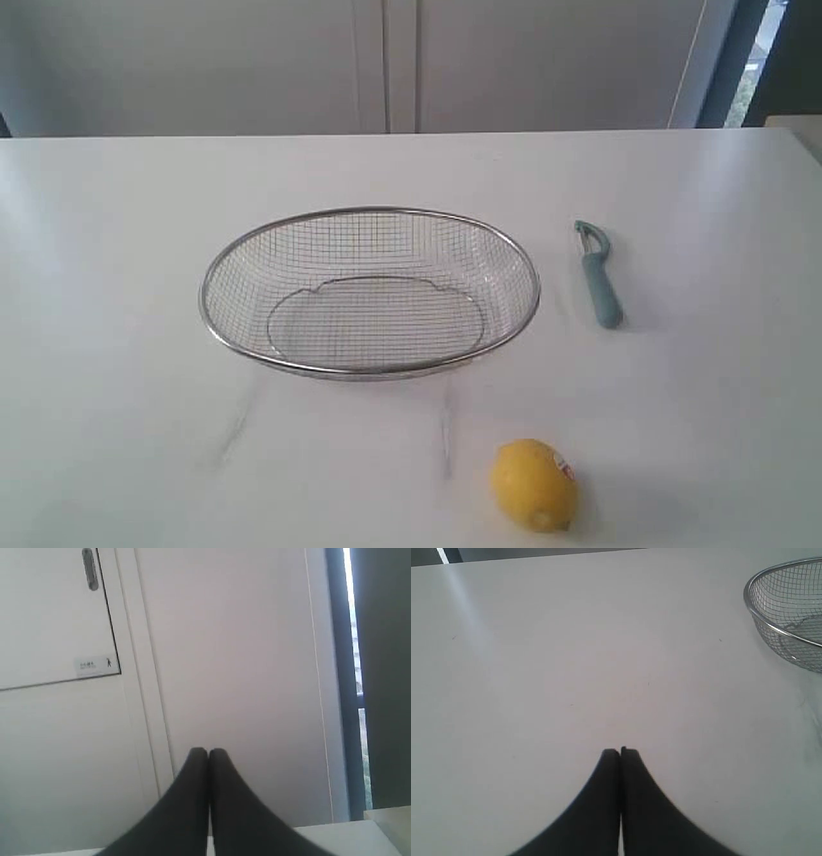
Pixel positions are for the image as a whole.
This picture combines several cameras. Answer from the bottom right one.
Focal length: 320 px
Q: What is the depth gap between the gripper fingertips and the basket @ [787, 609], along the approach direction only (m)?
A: 0.342
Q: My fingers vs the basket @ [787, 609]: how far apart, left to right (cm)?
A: 23.1 to the right
